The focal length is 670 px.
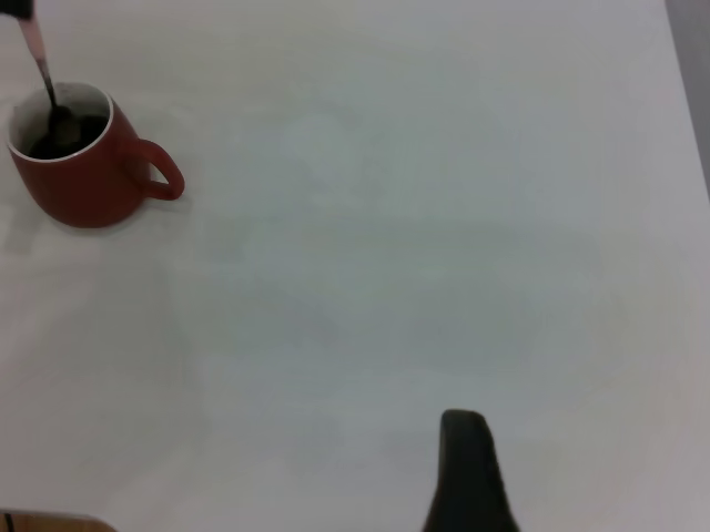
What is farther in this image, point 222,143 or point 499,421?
point 222,143

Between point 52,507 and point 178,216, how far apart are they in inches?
9.60

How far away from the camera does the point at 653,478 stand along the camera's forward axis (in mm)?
473

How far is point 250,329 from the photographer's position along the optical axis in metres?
0.53

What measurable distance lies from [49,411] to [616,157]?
1.686 feet

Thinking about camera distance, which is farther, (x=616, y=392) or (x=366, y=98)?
(x=366, y=98)

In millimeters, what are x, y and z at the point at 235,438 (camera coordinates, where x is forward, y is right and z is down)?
(485, -81, 120)

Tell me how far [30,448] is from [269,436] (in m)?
0.17

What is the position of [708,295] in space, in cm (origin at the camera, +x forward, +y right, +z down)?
(54.3, 28.6, 1.9)

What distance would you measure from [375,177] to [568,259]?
178 millimetres

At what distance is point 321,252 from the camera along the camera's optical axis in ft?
1.84

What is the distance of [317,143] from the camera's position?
61.8 cm

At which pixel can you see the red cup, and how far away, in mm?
[78,167], 508 mm

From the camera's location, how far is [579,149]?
0.62 metres

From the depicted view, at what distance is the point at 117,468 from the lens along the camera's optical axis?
47.4 centimetres

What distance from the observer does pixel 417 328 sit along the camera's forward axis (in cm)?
52.8

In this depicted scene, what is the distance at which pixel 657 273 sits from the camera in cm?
55.3
